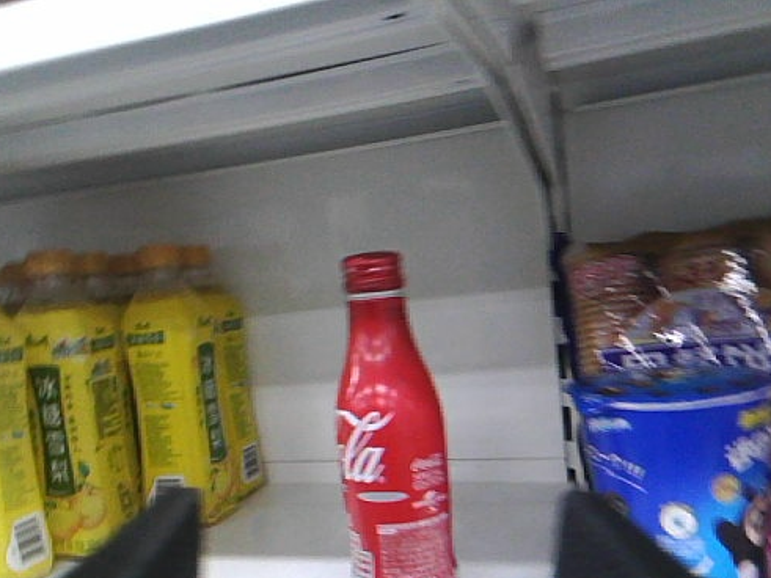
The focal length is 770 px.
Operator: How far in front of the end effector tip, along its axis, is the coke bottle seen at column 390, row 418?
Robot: 0.212 meters
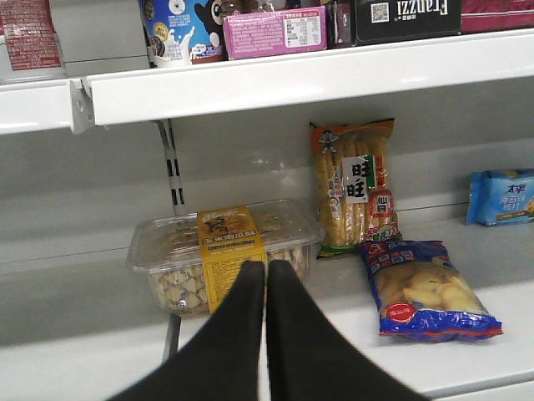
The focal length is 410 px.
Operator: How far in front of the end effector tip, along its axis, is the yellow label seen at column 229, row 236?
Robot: 0.349 meters
